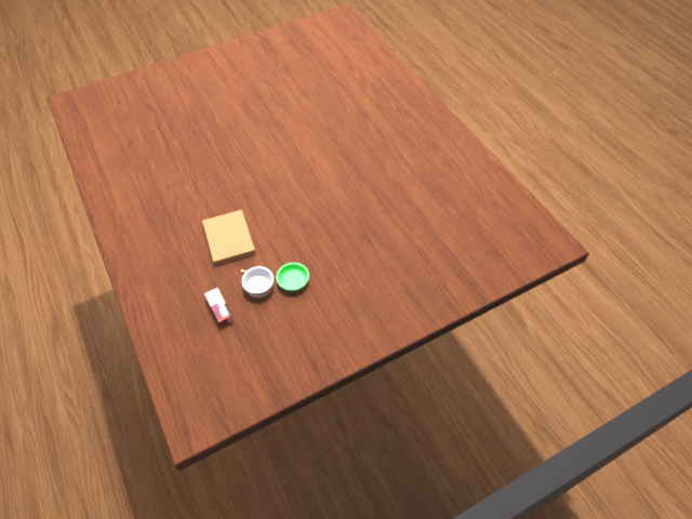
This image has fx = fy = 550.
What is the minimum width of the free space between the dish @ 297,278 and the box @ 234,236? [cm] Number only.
6.2
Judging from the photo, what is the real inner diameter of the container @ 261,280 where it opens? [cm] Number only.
4.6
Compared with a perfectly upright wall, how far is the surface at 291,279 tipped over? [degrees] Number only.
90
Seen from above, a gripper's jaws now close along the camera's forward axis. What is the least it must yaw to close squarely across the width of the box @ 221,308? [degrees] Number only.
60
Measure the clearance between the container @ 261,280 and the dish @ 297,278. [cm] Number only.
0.5
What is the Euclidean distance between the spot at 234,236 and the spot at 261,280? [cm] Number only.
10.4
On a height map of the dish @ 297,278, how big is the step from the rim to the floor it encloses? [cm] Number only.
1.1
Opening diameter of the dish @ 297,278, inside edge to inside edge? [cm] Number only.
4.9
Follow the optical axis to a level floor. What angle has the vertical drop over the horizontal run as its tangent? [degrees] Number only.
56
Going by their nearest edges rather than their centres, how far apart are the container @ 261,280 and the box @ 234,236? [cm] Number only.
4.2
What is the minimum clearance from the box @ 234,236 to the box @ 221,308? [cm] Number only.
5.6
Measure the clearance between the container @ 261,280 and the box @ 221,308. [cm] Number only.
3.8
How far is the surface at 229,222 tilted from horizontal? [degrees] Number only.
0
